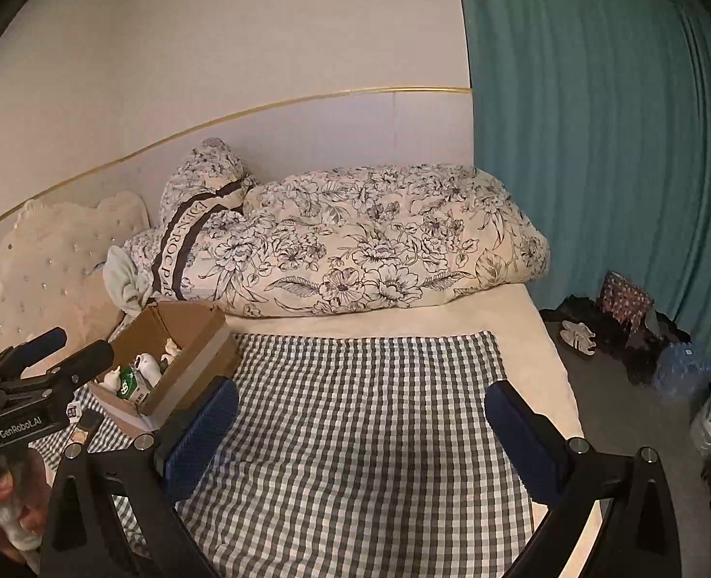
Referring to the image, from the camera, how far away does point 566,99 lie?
87.5cm

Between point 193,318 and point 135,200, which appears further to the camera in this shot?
point 135,200

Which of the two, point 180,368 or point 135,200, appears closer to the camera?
point 180,368

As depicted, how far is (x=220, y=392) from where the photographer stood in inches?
3.78

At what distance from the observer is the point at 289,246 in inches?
28.18

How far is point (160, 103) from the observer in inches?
47.27

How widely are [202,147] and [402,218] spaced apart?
2.995 ft

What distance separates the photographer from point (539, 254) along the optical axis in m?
0.702

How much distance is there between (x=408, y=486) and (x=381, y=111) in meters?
1.276

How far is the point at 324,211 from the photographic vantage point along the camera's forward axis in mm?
835

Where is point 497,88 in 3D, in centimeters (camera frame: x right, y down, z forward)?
(60.1, -86.1, 95.1)

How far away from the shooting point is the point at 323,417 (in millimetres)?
469

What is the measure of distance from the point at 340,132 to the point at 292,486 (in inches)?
50.18

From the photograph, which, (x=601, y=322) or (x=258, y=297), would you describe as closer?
(x=258, y=297)

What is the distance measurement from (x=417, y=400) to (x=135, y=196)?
202.3 cm

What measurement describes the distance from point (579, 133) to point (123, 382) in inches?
71.41

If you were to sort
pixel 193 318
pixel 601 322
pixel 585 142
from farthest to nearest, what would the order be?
1. pixel 601 322
2. pixel 585 142
3. pixel 193 318

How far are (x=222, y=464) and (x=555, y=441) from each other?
1.601 feet

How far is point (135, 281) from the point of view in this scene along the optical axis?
821mm

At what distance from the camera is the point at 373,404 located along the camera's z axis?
1.581ft

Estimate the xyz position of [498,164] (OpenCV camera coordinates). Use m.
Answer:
(0.638, -0.565, 1.142)

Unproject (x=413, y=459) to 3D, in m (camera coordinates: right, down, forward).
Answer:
(0.083, 0.248, 0.378)

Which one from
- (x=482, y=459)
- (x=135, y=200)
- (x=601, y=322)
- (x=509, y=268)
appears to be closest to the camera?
(x=482, y=459)
